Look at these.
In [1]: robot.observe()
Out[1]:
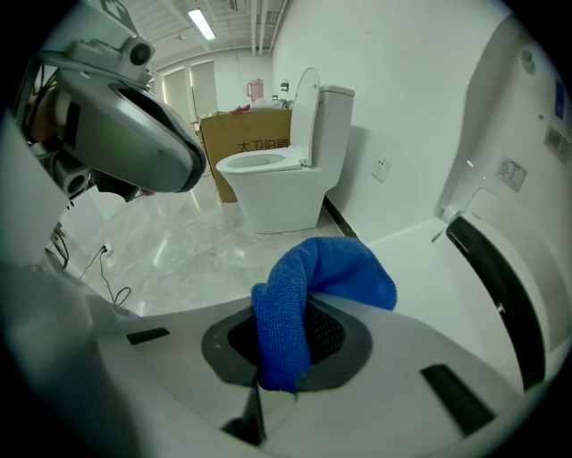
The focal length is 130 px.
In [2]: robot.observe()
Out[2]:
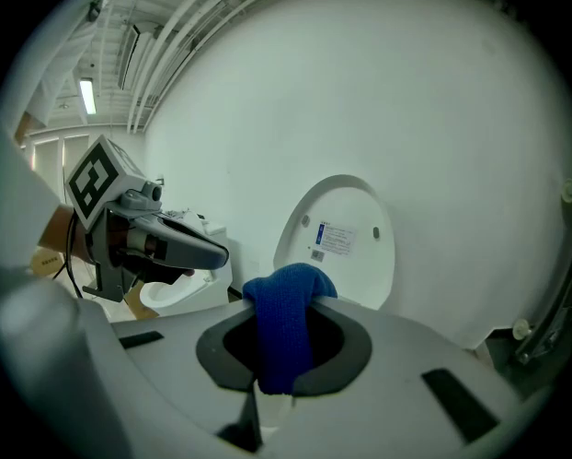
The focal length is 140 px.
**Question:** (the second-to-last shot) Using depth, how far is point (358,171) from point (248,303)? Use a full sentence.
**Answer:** Point (358,171) and point (248,303) are 71.9 cm apart.

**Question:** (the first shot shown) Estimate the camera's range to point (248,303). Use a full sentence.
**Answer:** The camera is separated from point (248,303) by 7.7 cm.

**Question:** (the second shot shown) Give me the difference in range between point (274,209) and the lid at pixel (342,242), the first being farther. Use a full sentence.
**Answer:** The distance from the camera to point (274,209) exceeds that to the lid at pixel (342,242) by 24.5 cm.

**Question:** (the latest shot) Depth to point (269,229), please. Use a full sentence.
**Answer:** Point (269,229) sits 79.3 cm from the camera.

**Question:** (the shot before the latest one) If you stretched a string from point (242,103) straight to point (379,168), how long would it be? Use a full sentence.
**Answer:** The distance separating point (242,103) and point (379,168) is roughly 410.5 cm.

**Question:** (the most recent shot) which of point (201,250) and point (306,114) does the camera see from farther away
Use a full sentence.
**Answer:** Of the pair point (201,250) and point (306,114), the one farther out is point (306,114).

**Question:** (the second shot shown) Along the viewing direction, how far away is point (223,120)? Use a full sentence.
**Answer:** From the lens, point (223,120) is about 78.6 cm away.

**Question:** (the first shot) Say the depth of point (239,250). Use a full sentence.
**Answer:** Relative to the camera, point (239,250) sits at a depth of 73.5 cm.

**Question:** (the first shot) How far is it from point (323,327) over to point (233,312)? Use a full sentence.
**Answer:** The 3D distance between point (323,327) and point (233,312) comes to 5.3 cm.

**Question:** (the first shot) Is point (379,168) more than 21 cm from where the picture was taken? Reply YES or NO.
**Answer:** YES

